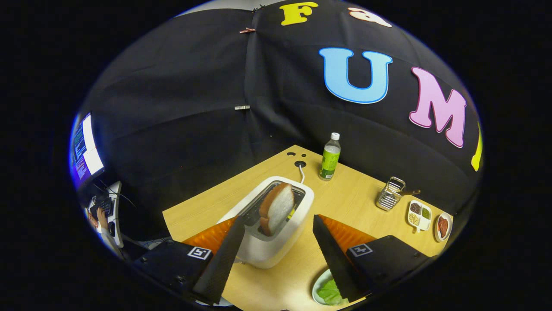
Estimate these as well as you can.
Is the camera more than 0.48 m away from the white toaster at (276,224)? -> nope
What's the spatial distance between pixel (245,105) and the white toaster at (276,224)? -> Around 79.5 cm, point to point.
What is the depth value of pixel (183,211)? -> The camera is 38.6 cm from pixel (183,211).
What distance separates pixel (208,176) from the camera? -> Approximately 77.4 cm.
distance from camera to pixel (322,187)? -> Its depth is about 51.2 cm.
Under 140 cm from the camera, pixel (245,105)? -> yep
